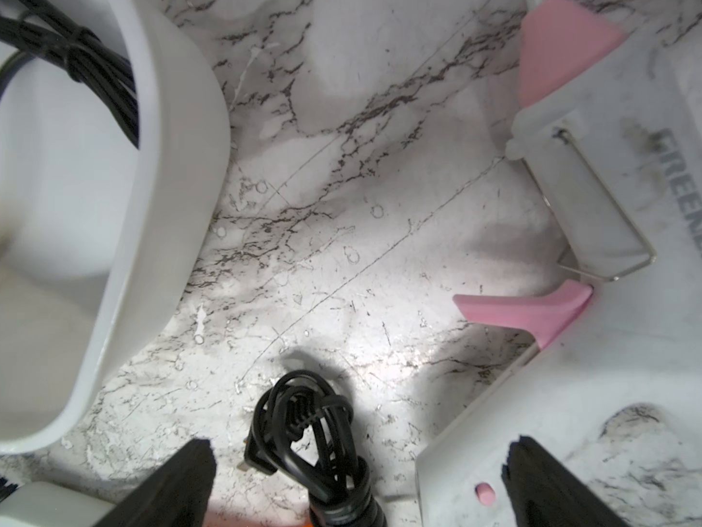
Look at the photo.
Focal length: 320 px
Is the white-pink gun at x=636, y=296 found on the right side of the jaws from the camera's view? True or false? true
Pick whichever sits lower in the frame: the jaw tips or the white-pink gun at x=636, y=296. the jaw tips
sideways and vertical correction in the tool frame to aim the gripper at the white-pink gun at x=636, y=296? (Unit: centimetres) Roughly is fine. right: 9 centimetres, up: 4 centimetres
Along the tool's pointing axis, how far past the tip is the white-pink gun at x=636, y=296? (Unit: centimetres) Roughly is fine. 3 centimetres
